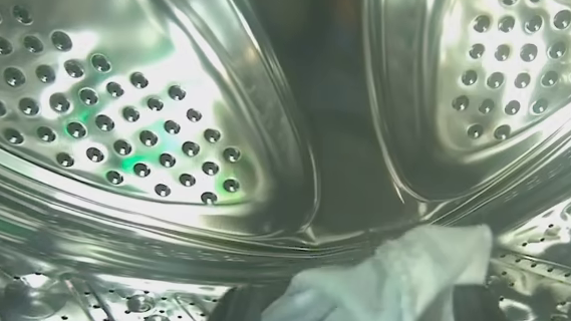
quick q: the surface at (465, 183) under 40 cm from the cam? (yes/no) Answer: Yes.
What distance is the surface at (495, 69) from the camera at? Answer: 23.4 cm.
Guess how far the surface at (10, 281) is from the lens. Answer: 25.1 cm.
